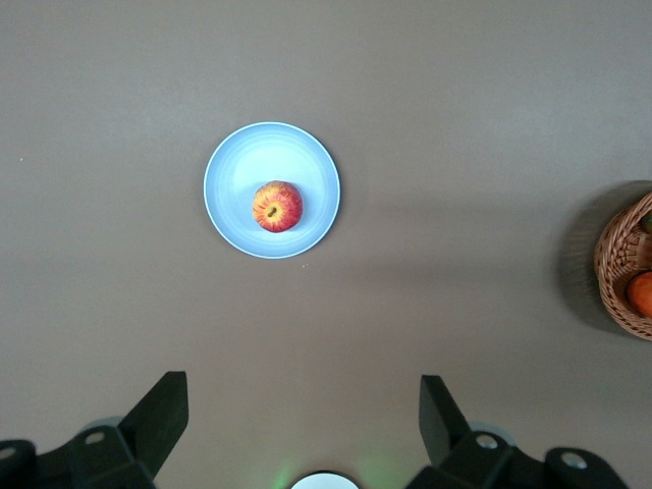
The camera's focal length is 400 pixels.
I'm curious how wide the apple at (278, 205) is. (in m) Digits only.
0.067
What does the blue plate at (240, 184) measure across (m)? Digits only.
0.202
